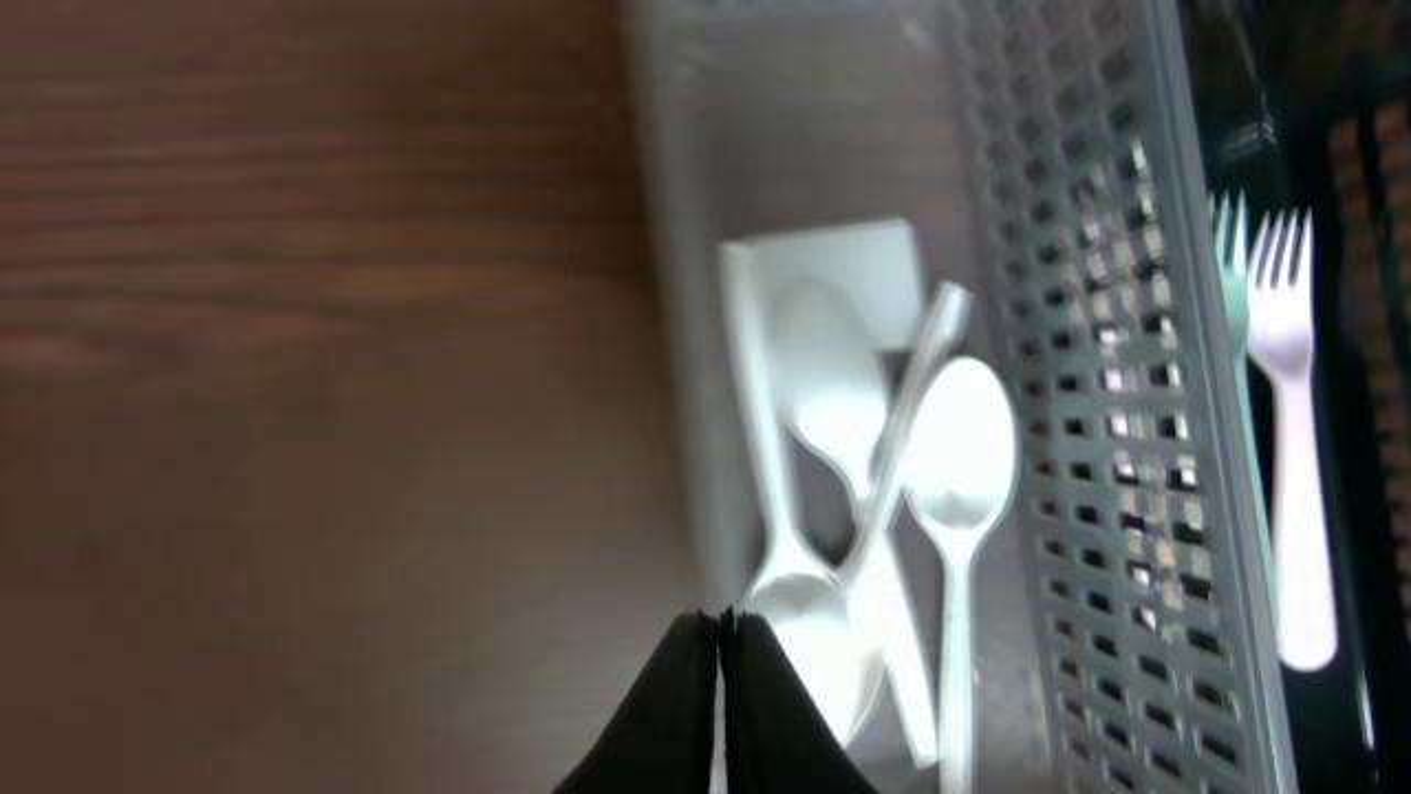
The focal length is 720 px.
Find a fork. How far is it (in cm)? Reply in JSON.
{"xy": [1282, 276], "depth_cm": 25.0}
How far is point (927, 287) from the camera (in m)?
0.253
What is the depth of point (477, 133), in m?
0.243
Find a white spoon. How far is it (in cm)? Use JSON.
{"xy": [962, 451], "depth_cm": 24.1}
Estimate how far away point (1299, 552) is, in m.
0.251
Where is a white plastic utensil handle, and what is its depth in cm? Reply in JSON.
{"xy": [1301, 528], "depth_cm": 25.2}
